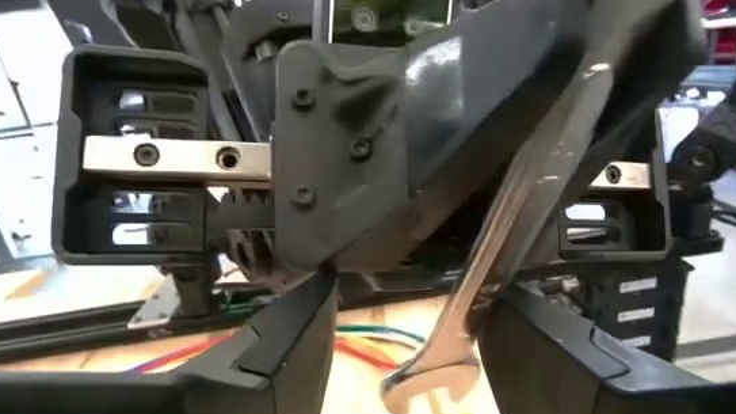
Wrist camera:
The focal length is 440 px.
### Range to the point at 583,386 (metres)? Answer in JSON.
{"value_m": 0.060}

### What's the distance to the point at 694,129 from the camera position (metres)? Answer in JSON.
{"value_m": 0.509}

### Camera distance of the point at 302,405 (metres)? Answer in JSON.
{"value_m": 0.070}

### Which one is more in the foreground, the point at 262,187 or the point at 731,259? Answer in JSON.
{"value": "point at 262,187"}

